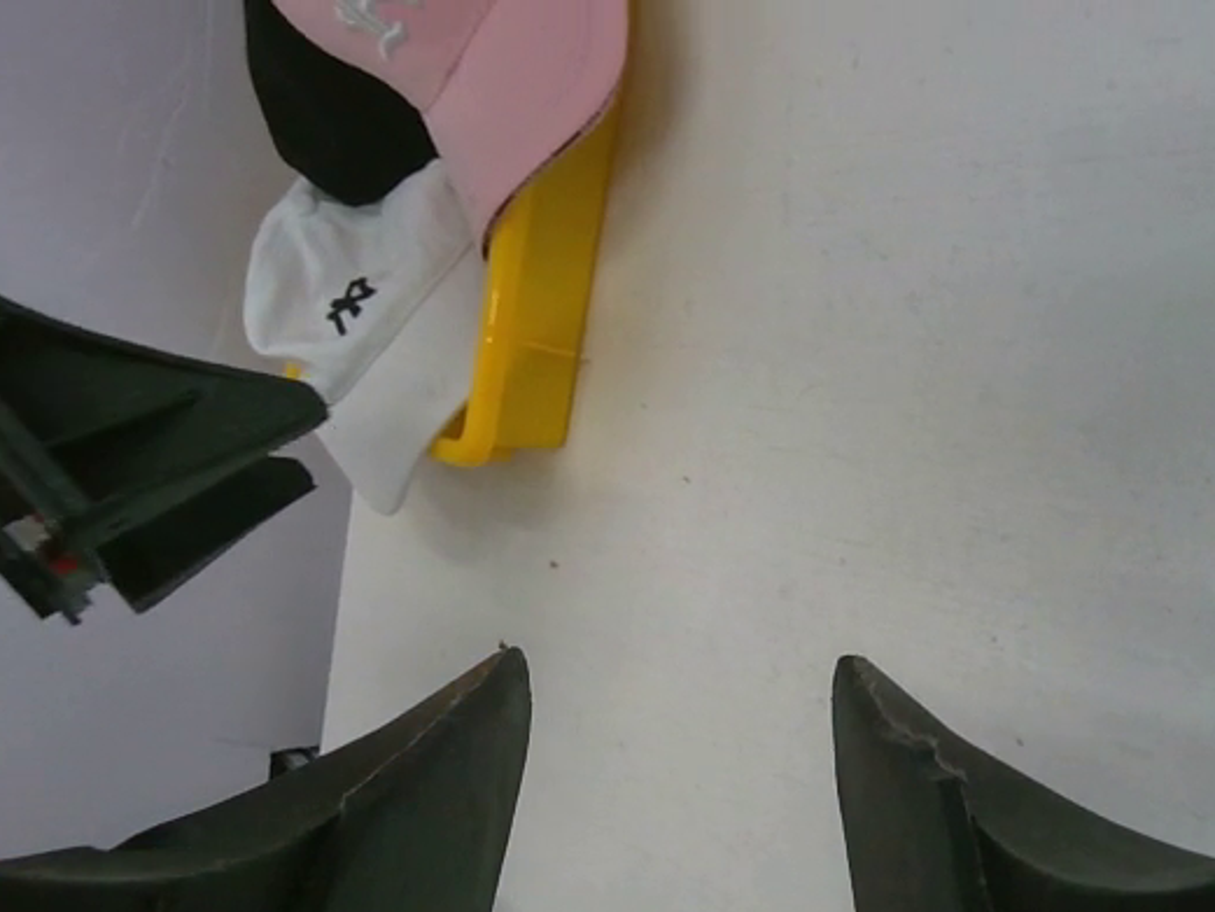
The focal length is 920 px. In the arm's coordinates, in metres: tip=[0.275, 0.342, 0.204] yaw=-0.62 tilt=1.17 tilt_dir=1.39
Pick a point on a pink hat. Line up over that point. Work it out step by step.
Pink hat: at (511, 80)
Where the gripper would land: (1124, 673)
Offset right in the picture ≈ -0.217 m
Offset up in the picture ≈ 0.253 m
Picture right, in the arm's axes = (cos(yaw), sin(yaw)) = (cos(-0.62), sin(-0.62)) = (0.814, -0.581)
Picture up, in the arm's axes = (-sin(yaw), cos(yaw)) = (0.581, 0.814)
Move = offset right × picture right + offset up × picture up = -0.217 × (0.814, -0.581) + 0.253 × (0.581, 0.814) = (-0.030, 0.332) m
Goal = tip + move = (0.275, 0.342) + (-0.030, 0.332) = (0.245, 0.674) m
Distance to move = √((-0.030)² + 0.332²) = 0.333 m
Lined up before moving (within 0.02 m)? 0.333 ≥ 0.02, so no
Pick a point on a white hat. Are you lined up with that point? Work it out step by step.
White hat: at (360, 292)
Where the gripper would land: (1124, 673)
Offset right in the picture ≈ -0.359 m
Offset up in the picture ≈ 0.200 m
Picture right, in the arm's axes = (cos(yaw), sin(yaw)) = (cos(-0.62), sin(-0.62)) = (0.814, -0.581)
Picture up, in the arm's axes = (-sin(yaw), cos(yaw)) = (0.581, 0.814)
Move = offset right × picture right + offset up × picture up = -0.359 × (0.814, -0.581) + 0.200 × (0.581, 0.814) = (-0.176, 0.371) m
Goal = tip + move = (0.275, 0.342) + (-0.176, 0.371) = (0.099, 0.713) m
Distance to move = √((-0.176)² + 0.371²) = 0.411 m
Lined up (within 0.02 m)? 0.411 ≥ 0.02, so no
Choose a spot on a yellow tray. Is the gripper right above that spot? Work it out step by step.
Yellow tray: at (542, 255)
Where the gripper would land: (1124, 673)
Offset right in the picture ≈ -0.247 m
Offset up in the picture ≈ 0.197 m
Picture right, in the arm's axes = (cos(yaw), sin(yaw)) = (cos(-0.62), sin(-0.62)) = (0.814, -0.581)
Picture up, in the arm's axes = (-sin(yaw), cos(yaw)) = (0.581, 0.814)
Move = offset right × picture right + offset up × picture up = -0.247 × (0.814, -0.581) + 0.197 × (0.581, 0.814) = (-0.087, 0.304) m
Goal = tip + move = (0.275, 0.342) + (-0.087, 0.304) = (0.188, 0.646) m
Distance to move = √((-0.087)² + 0.304²) = 0.316 m
Lined up (within 0.02 m)? 0.316 ≥ 0.02, so no
